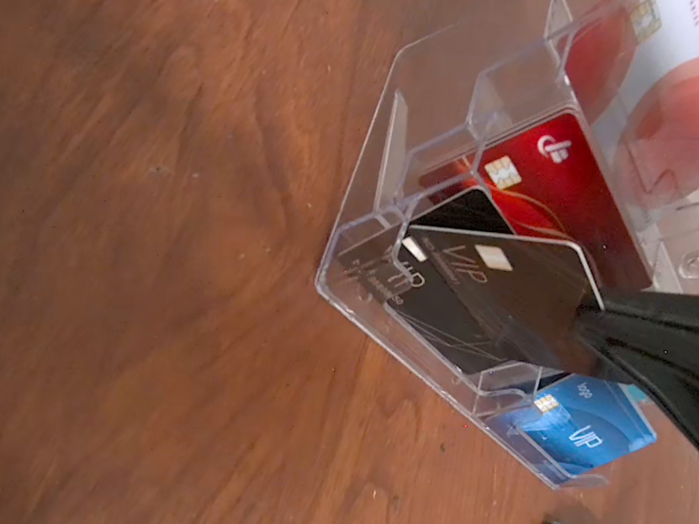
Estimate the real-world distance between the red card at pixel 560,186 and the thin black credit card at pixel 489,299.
4.0 centimeters
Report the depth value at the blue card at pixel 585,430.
25.0 centimeters
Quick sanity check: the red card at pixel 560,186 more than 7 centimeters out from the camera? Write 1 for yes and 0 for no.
1
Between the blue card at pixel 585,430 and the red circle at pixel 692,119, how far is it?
13.5 centimeters
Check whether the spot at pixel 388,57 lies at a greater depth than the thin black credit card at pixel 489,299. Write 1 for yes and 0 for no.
1
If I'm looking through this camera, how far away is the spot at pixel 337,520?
18.2 centimeters
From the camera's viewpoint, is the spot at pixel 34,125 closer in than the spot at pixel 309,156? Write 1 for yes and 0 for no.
1
